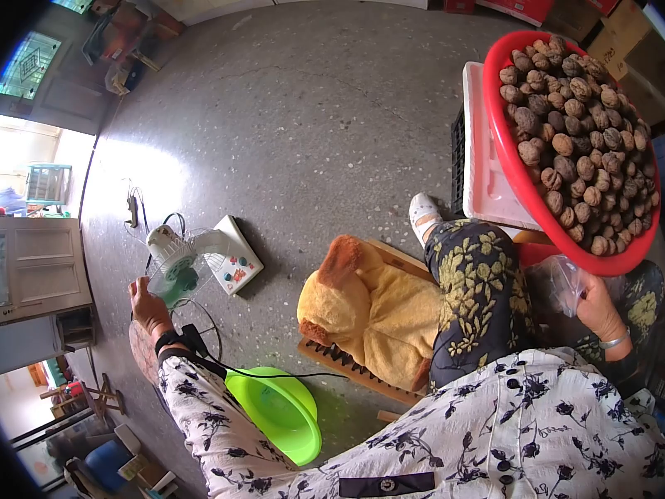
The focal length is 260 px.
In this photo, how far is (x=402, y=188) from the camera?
771 millimetres

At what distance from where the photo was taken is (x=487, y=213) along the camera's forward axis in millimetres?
415

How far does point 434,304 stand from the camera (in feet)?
1.359

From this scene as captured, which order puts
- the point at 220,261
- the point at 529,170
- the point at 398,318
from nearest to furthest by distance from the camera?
the point at 529,170, the point at 398,318, the point at 220,261

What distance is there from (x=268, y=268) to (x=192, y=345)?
49.9cm

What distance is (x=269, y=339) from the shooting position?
92.2cm

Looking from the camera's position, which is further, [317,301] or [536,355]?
[317,301]

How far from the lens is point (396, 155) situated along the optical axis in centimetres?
77.5

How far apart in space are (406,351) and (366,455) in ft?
0.897

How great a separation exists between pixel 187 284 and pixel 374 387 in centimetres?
54.3

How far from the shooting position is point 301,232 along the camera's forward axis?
861 mm

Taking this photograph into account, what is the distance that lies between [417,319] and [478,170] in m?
0.304

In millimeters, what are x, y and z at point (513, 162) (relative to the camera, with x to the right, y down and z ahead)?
(243, -120, 269)

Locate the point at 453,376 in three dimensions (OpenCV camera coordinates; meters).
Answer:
(0.174, 0.187, 0.313)

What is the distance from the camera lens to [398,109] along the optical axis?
2.510 ft

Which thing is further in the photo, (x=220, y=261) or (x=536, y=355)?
(x=220, y=261)

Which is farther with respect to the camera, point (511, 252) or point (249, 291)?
point (249, 291)

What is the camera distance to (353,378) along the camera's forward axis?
19.93 inches

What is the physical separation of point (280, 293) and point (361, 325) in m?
0.521

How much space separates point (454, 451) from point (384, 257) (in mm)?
362

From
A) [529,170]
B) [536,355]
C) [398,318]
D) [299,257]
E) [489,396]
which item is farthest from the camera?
[299,257]

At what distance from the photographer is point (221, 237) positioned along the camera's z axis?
2.961 feet

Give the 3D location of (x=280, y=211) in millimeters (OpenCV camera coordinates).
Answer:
(-183, -131, 879)
